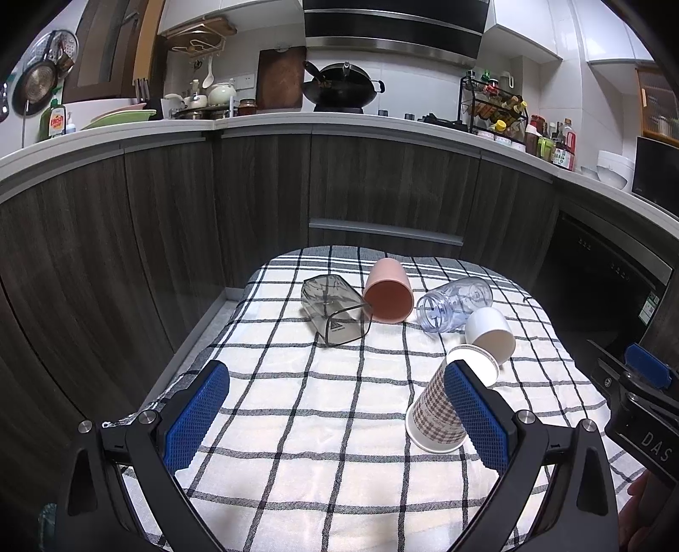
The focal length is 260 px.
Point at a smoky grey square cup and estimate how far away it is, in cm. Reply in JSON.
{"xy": [335, 308], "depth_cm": 31.4}
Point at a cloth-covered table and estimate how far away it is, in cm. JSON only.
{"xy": [296, 424], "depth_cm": 23.3}
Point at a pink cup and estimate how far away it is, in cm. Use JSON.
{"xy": [388, 292], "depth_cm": 36.2}
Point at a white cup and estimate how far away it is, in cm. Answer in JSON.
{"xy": [490, 333], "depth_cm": 28.2}
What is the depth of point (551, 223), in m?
0.781
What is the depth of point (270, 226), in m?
0.972
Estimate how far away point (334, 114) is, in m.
0.708
